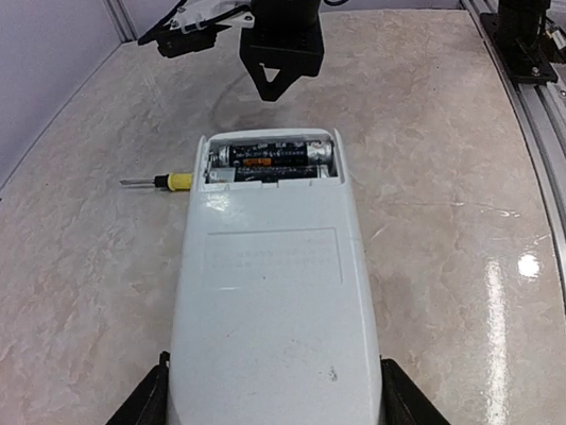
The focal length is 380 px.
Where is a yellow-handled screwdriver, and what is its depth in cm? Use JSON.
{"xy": [169, 181], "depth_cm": 37.5}
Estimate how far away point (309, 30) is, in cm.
28.8
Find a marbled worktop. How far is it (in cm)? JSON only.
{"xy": [436, 153], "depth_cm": 33.8}
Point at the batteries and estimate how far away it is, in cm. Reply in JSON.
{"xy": [272, 159], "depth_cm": 13.3}
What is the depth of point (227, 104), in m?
0.471
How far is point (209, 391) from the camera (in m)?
0.079
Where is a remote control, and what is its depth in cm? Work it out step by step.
Location: (272, 302)
Edge pixels: (177, 289), (370, 289)
Apparent size = 370 - 177 = 193 px
True size ≈ 5.1 cm
Depth = focal length × true size / apparent size = 380 × 5.1 / 193 = 10.0 cm
